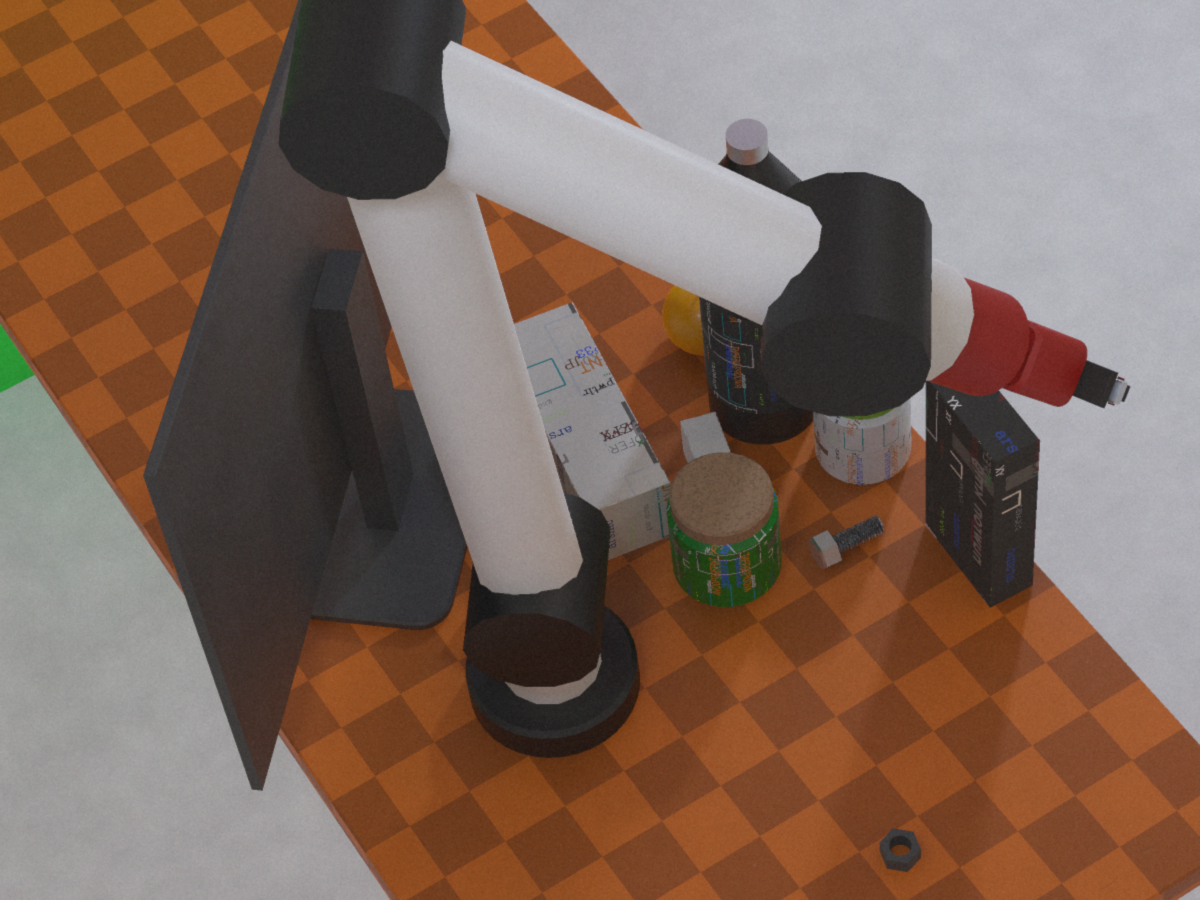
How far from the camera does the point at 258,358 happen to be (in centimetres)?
204.8

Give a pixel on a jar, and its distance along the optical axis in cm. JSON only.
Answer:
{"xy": [724, 530], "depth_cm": 224.0}

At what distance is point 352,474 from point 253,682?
1.089 feet

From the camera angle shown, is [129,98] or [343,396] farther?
[129,98]

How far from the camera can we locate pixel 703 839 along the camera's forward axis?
2199mm

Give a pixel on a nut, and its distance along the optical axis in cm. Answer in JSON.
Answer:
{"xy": [904, 840], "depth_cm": 217.6}

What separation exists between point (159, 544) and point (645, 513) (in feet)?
1.264

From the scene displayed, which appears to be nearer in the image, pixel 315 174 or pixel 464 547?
pixel 315 174

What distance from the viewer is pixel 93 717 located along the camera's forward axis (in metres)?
3.373

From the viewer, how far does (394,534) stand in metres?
2.369

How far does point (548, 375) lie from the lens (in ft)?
7.790

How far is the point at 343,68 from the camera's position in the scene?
5.589ft

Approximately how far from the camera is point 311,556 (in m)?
2.228

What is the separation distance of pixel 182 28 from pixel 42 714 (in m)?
0.962

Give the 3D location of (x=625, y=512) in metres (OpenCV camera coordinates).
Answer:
(0.019, 0.047, 2.311)

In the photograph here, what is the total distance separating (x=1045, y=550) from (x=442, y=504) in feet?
3.904

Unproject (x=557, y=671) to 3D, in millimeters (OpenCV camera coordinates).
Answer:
(-30, 156, 2170)

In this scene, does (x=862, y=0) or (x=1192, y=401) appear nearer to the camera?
(x=1192, y=401)

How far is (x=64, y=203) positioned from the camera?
2617 millimetres
